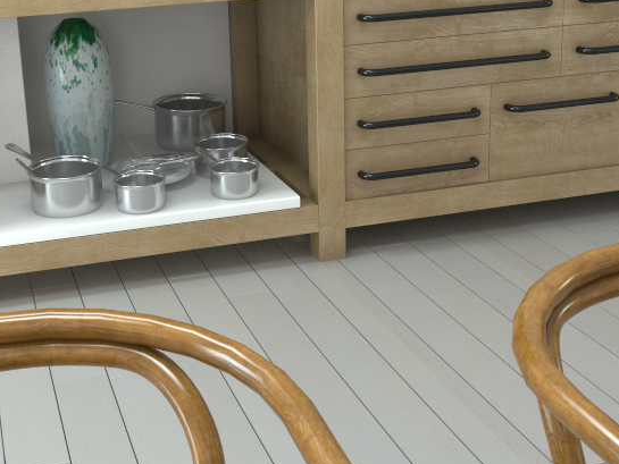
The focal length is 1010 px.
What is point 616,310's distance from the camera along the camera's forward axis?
9.04 ft

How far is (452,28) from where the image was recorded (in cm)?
301

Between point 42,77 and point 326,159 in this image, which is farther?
point 42,77

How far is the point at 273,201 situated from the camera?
298cm

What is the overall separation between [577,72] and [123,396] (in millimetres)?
1775

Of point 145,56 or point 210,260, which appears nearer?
point 210,260

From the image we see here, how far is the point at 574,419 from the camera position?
890 mm

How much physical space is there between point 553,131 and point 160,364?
8.05ft

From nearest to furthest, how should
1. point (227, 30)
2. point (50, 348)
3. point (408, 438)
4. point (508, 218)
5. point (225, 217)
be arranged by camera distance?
point (50, 348)
point (408, 438)
point (225, 217)
point (508, 218)
point (227, 30)

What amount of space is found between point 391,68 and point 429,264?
0.60 meters

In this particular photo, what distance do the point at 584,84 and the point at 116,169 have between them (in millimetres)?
1501

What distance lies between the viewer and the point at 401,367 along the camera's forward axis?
2468 millimetres

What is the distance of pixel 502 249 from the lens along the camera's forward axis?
318 cm

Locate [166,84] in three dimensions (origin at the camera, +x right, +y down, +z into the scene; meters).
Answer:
(-0.54, -0.55, 3.72)

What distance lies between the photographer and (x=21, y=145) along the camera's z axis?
3170 millimetres

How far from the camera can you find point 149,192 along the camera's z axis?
2.86 m

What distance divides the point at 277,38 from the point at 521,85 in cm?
85

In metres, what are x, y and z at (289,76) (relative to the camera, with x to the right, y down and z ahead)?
(-0.07, -0.53, 3.40)

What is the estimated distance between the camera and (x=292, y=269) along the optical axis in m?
3.05

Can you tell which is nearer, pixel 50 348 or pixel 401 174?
pixel 50 348

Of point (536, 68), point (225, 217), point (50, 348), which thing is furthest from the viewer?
point (536, 68)

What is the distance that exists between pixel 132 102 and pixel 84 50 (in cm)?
41

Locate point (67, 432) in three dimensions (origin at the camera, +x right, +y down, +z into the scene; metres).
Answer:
(-0.53, 0.44, 2.20)
